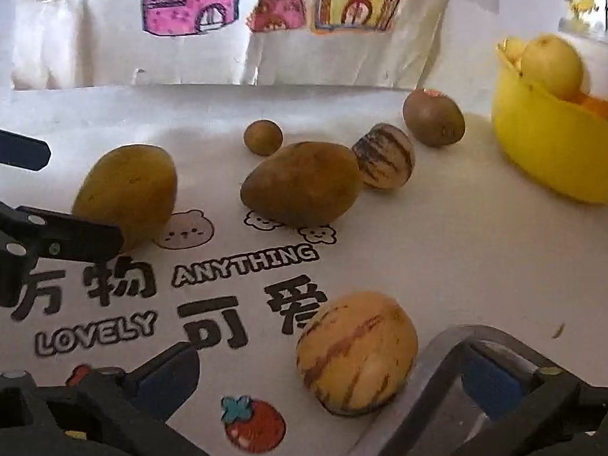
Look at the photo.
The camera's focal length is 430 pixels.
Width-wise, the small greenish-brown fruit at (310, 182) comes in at five centimetres.
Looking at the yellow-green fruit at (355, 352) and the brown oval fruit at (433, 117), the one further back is the brown oval fruit.
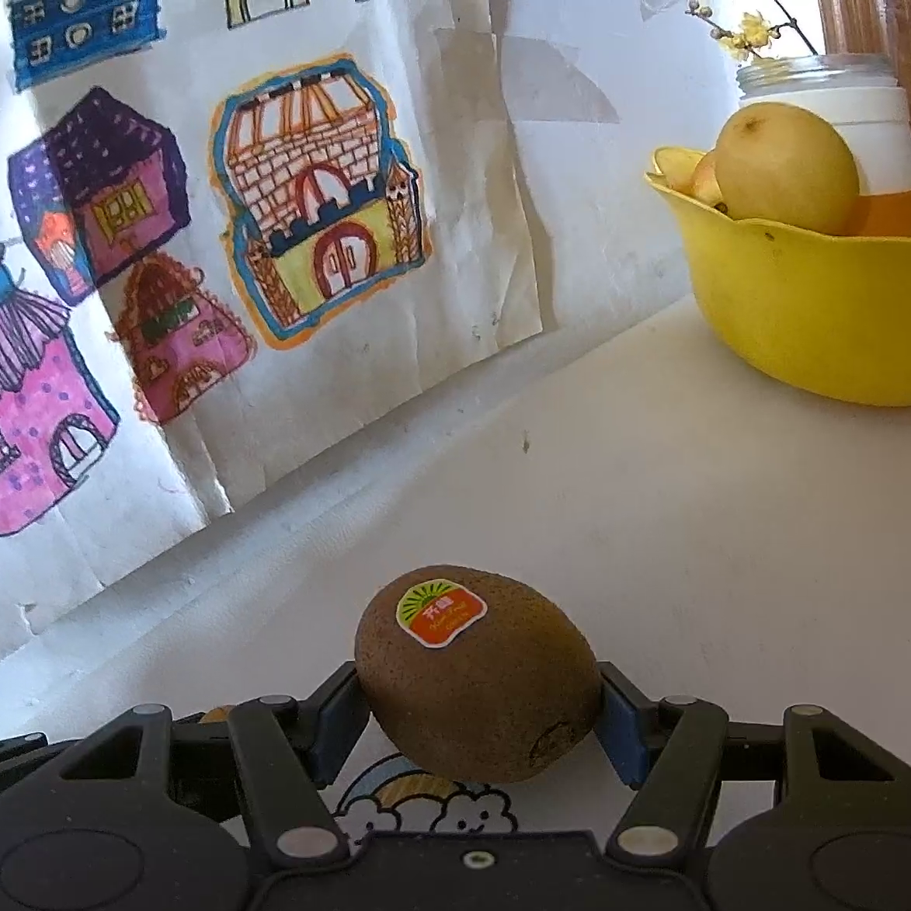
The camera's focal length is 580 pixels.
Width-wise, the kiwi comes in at four centimetres.
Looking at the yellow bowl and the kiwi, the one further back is the yellow bowl.
